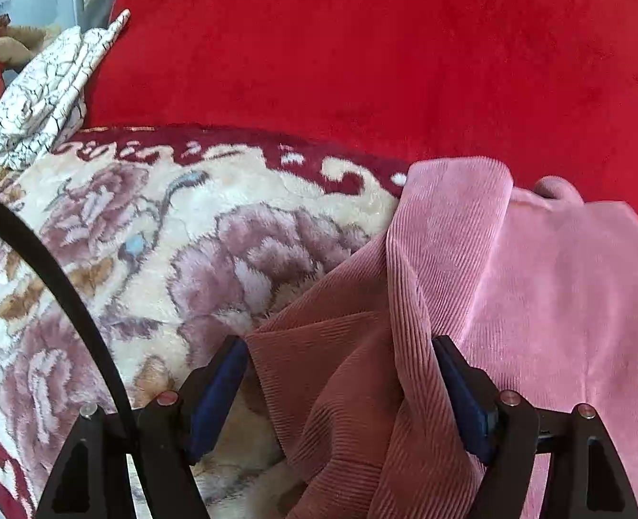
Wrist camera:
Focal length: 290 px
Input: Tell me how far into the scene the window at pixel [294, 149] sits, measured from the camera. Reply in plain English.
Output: I can't answer that: there isn't a window in the photo.
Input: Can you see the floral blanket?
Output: Yes
